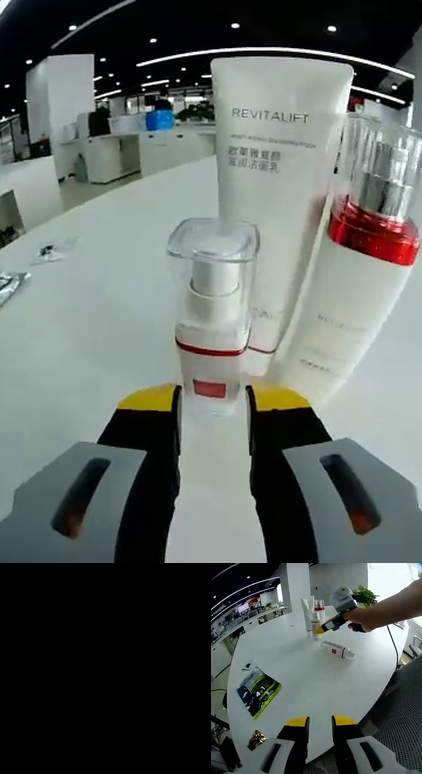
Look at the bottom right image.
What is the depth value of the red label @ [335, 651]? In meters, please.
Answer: The red label @ [335, 651] sits about 0.290 meters away.
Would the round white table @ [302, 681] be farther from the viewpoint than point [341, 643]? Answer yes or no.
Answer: no
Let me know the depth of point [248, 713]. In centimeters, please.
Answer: I'd say 17.2 centimeters.
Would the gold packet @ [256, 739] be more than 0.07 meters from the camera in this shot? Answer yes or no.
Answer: yes
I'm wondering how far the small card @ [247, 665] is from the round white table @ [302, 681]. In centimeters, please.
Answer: Best guess: 26.7 centimeters.
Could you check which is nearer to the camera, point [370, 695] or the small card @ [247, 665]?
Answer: Point [370, 695], it seems.
